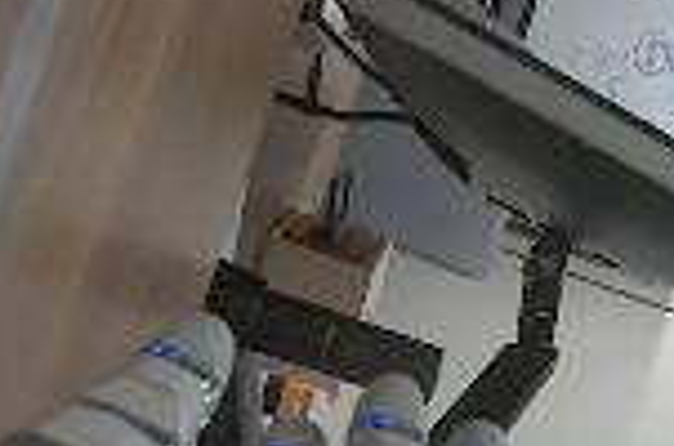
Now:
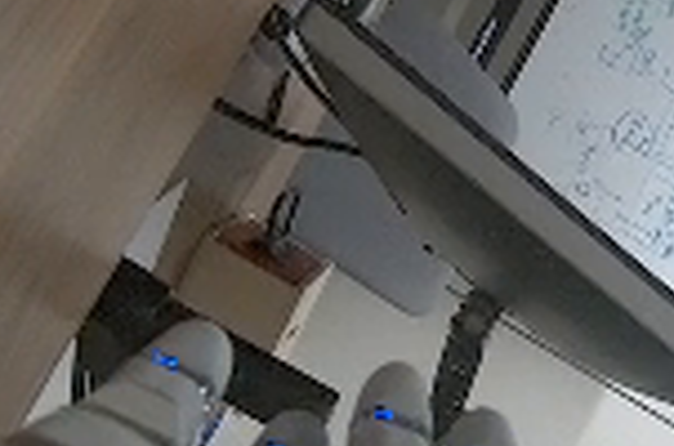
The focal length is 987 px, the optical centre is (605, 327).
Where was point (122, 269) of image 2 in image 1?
[221, 271]
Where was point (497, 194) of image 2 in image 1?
[555, 117]
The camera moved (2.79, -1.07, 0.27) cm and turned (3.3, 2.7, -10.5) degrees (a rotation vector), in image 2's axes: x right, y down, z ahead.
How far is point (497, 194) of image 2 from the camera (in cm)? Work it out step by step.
Match in image 1: (555, 117)
Lens distortion: small, but non-square pixels can throw off triangulation
Depth by eye ≈ 55.5 cm
